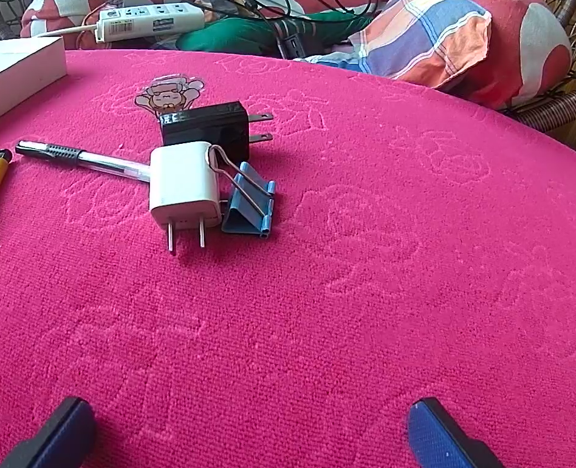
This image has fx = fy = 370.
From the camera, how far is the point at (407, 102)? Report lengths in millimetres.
About 273 millimetres
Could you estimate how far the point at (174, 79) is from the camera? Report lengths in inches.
About 8.4 inches
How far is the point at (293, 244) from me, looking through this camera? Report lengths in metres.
About 0.159 metres
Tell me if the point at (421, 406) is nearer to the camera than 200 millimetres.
Yes
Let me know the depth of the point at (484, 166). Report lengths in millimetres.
About 222 millimetres
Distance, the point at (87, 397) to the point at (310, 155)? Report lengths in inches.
About 6.4 inches
